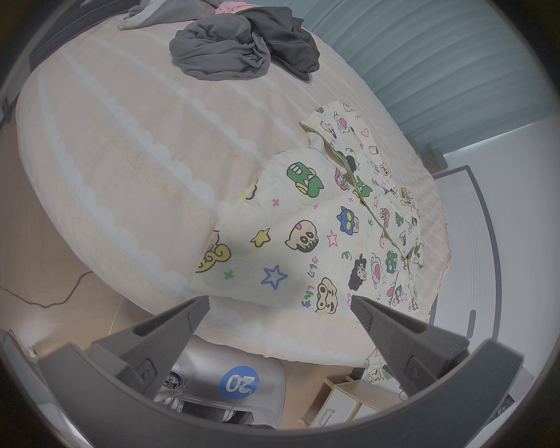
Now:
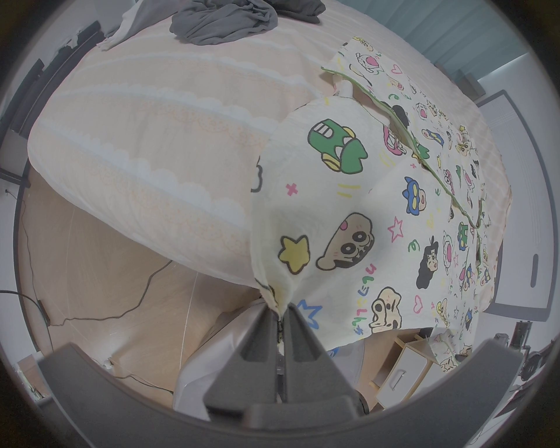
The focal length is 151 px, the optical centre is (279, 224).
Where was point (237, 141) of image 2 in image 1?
[171, 201]
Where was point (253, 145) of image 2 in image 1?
[183, 209]
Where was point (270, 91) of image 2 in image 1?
[219, 153]
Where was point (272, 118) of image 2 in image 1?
[209, 184]
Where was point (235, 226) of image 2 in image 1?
[153, 277]
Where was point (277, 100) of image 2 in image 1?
[221, 165]
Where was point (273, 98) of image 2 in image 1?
[217, 162]
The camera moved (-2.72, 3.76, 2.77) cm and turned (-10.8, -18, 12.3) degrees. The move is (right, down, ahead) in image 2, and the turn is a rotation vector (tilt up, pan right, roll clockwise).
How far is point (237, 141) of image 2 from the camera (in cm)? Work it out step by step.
Same point in image 1: (171, 201)
Lens distortion: too large to triangulate
Depth by eye ≈ 10.7 cm
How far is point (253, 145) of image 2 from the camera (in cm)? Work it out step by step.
Same point in image 1: (183, 209)
Lens distortion: too large to triangulate
Depth by eye ≈ 10.9 cm
